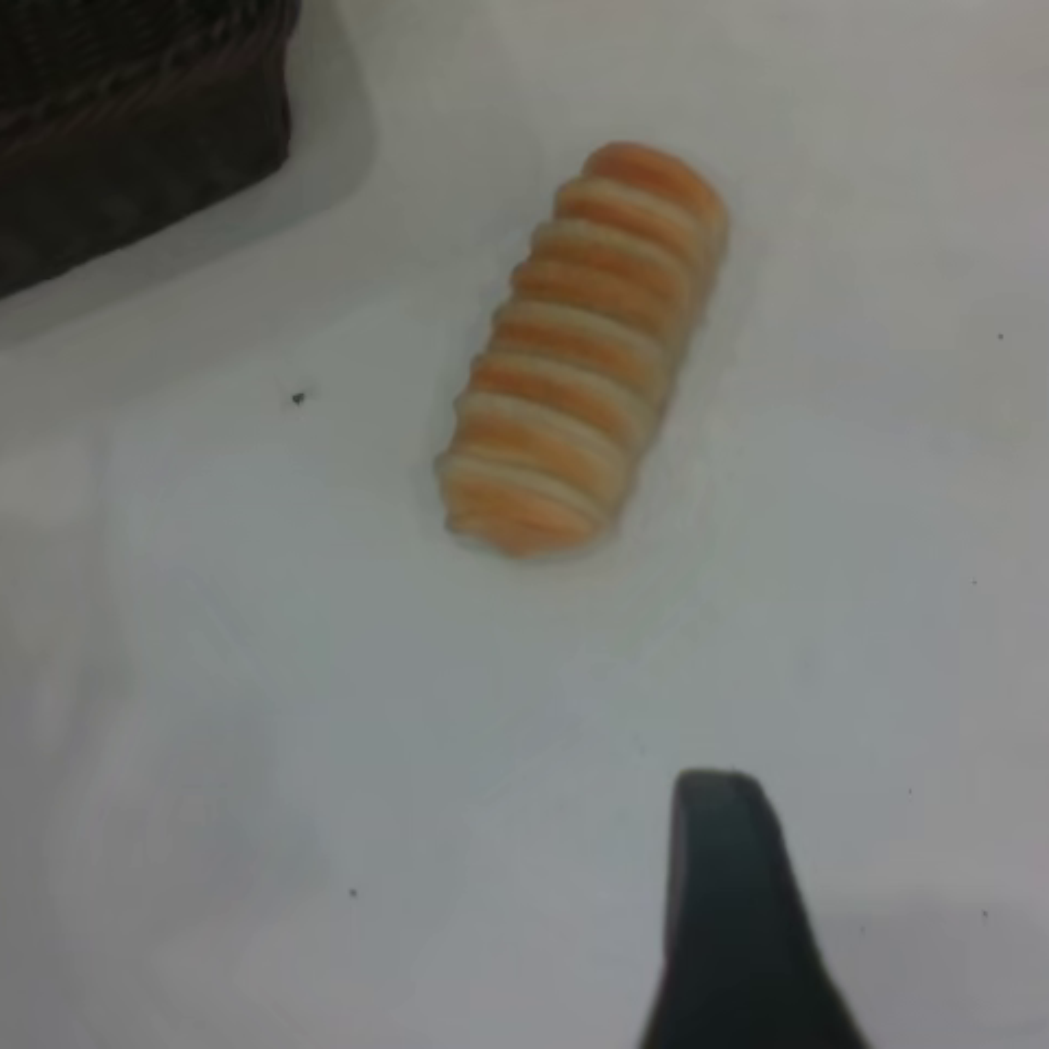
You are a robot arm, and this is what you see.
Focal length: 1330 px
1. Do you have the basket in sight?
Yes
